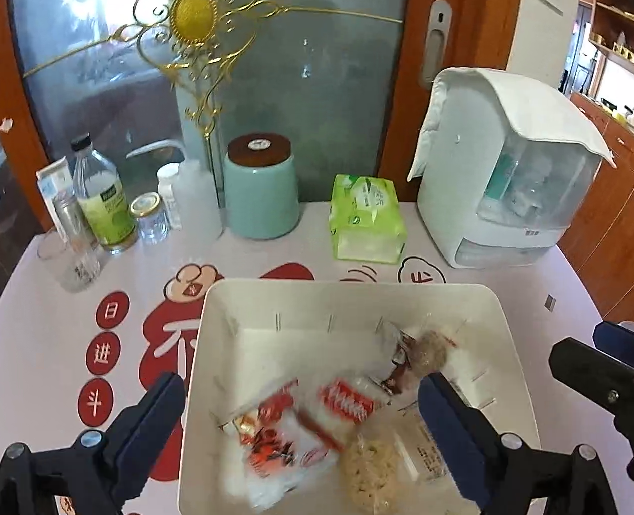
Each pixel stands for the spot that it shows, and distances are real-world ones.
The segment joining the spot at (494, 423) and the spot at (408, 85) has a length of 478mm.
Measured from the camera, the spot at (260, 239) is 455mm away.
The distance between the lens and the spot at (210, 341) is 276mm.
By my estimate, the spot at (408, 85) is 419mm from the camera.
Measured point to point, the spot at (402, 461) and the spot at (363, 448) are 44mm apart.
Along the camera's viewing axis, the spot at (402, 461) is 239mm out.
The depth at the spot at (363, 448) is 242mm.
